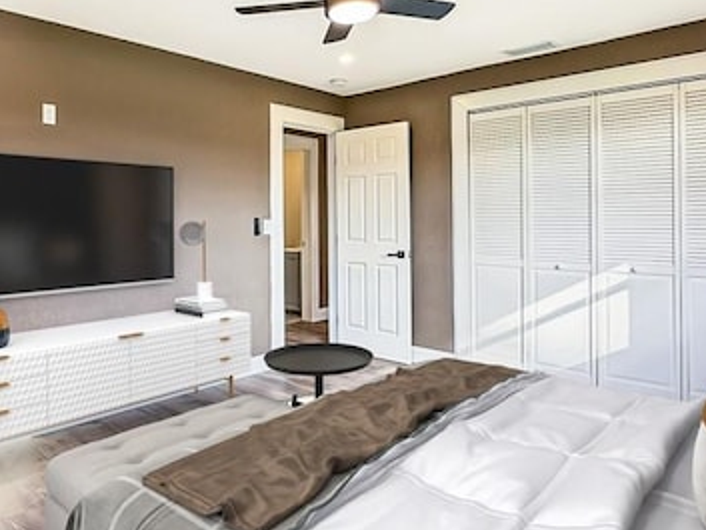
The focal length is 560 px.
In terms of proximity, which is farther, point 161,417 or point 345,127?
point 345,127

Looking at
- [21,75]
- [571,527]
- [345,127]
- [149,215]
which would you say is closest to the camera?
[571,527]

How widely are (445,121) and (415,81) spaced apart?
0.47 metres

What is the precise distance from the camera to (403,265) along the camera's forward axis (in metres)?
5.09

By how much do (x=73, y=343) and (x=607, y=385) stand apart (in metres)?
3.54

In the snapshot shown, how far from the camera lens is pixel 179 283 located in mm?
4087

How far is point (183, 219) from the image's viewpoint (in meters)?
4.07

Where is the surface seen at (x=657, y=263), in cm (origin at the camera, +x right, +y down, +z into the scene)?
(199, -4, 393)

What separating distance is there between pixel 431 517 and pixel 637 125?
3.49m

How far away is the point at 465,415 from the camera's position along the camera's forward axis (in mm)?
1969

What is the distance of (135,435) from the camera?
193 cm

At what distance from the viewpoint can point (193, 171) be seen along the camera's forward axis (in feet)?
13.5

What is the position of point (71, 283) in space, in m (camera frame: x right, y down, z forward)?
(-1.78, 0.11, 3.36)

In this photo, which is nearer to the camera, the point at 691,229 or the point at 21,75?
the point at 21,75

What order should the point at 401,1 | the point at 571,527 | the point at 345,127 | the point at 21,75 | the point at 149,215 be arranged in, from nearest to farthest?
the point at 571,527, the point at 401,1, the point at 21,75, the point at 149,215, the point at 345,127

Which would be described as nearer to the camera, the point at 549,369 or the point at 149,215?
the point at 149,215

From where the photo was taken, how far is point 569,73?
4146 mm

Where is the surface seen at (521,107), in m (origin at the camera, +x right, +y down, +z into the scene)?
(1.29, -1.25, 4.40)

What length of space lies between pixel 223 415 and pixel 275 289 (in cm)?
272

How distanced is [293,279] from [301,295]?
1.00 feet

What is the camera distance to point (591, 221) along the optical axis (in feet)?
13.6

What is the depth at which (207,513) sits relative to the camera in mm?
1299

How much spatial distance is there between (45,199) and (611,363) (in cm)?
394
